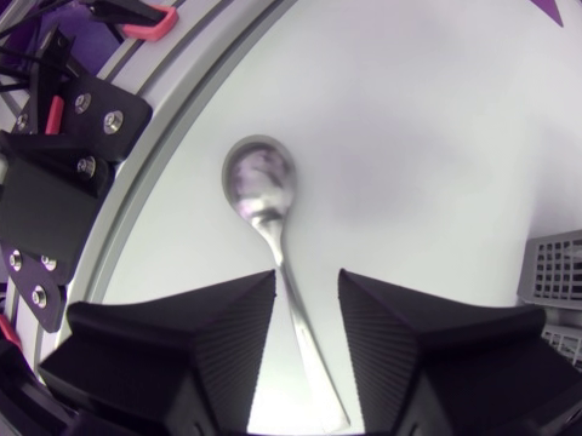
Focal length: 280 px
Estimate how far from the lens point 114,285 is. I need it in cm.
16.1

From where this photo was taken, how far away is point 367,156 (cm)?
16.4

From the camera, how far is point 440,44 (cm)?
17.5

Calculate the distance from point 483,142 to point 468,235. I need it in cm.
7.3

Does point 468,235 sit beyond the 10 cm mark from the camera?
yes

